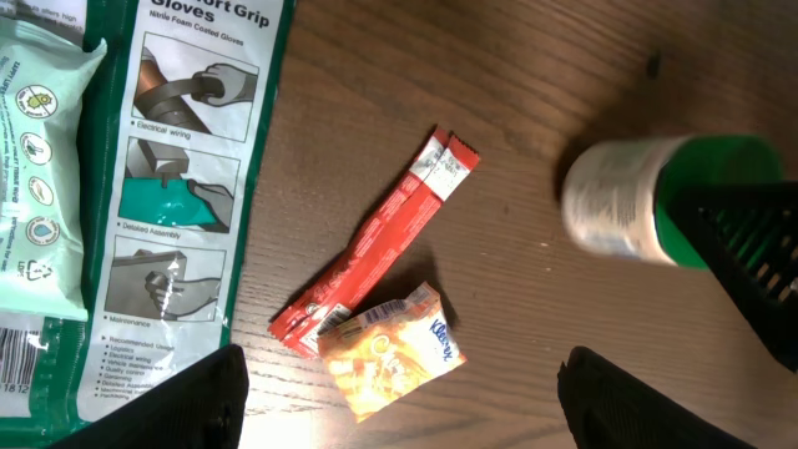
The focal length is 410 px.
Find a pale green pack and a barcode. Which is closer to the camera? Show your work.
Pale green pack: pixel (48, 69), depth ≈ 15.7 cm
Barcode: pixel (18, 351), depth ≈ 19.1 cm
Comparison: 15.7 < 19.1
Closer to the camera: pale green pack
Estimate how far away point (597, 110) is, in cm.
26.7
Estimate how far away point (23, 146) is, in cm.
16.0
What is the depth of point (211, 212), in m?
0.20
